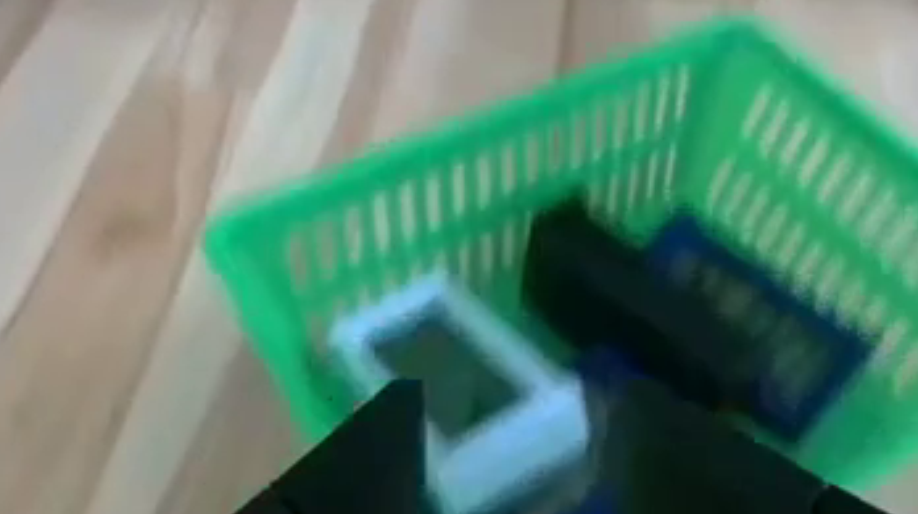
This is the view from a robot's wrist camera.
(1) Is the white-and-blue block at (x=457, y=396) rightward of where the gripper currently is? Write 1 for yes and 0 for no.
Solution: 0
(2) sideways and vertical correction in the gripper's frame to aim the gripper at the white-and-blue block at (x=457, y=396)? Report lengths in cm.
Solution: left: 1.1 cm; down: 3.2 cm
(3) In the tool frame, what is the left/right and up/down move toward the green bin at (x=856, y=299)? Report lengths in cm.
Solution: right: 8.9 cm; down: 2.4 cm
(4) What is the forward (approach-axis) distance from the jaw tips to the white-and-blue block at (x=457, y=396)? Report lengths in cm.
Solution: 6.8 cm
